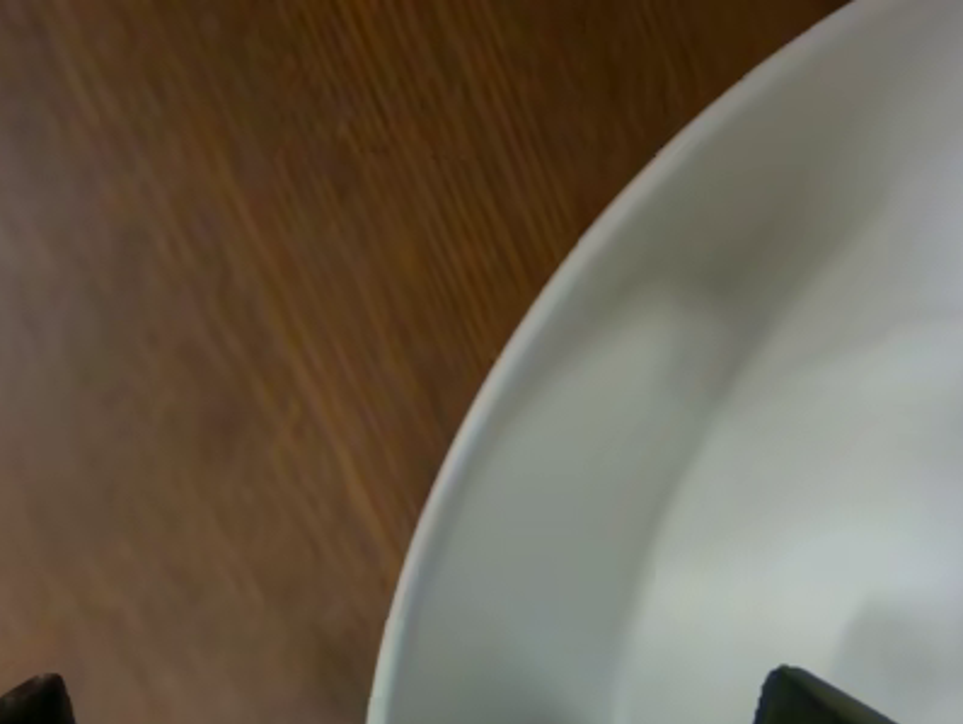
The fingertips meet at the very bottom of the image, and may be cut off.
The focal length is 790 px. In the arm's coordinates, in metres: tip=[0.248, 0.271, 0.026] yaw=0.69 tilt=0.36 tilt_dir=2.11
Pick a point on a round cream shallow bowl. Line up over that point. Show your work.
Round cream shallow bowl: at (823, 458)
Where the gripper would land: (411, 651)
Error right in the image ≈ 0.073 m
Error up in the image ≈ 0.027 m
Image right, in the arm's axes = (cos(yaw), sin(yaw)) = (cos(0.69), sin(0.69)) = (0.771, 0.637)
Image up, in the arm's axes = (-sin(yaw), cos(yaw)) = (-0.637, 0.771)
Move = error right * image right + error up * image up = 0.073 * (0.771, 0.637) + 0.027 * (-0.637, 0.771) = (0.039, 0.067) m
Goal = tip + move = (0.248, 0.271) + (0.039, 0.067) = (0.287, 0.338) m
Length of the move = sqrt(0.039^2 + 0.067^2) = 0.078 m
Already lined up (within 0.02 m)? 0.078 >= 0.02, so no
